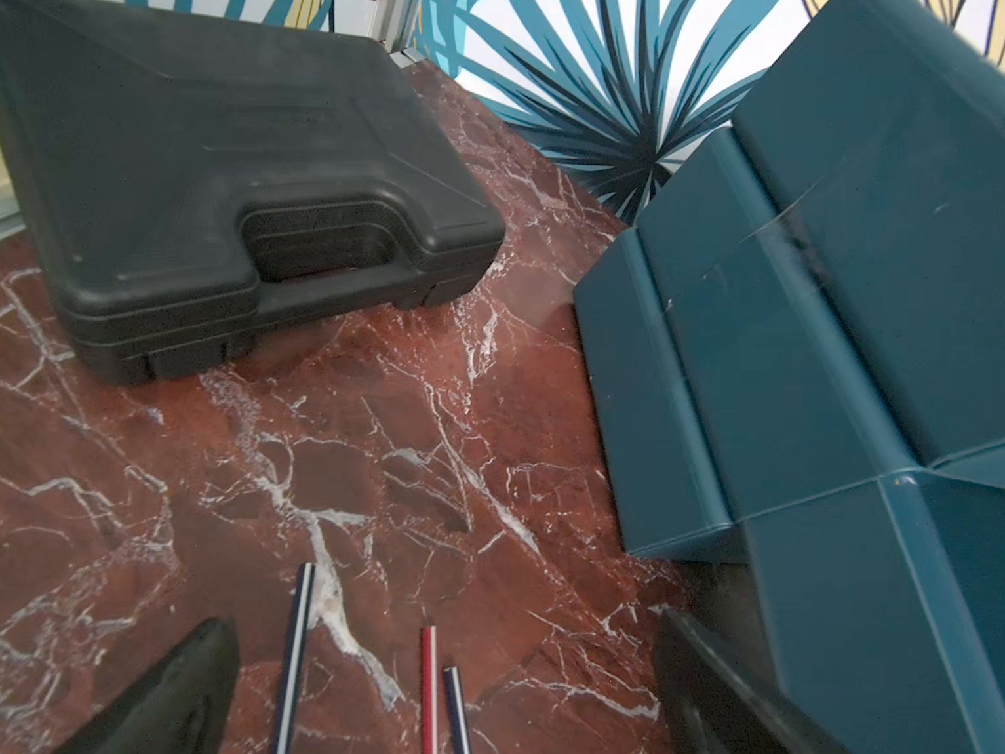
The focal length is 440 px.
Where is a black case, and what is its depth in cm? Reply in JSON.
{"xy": [247, 190], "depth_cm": 20.8}
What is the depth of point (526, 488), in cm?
27.2
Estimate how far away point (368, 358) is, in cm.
26.9
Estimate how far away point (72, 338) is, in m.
0.171
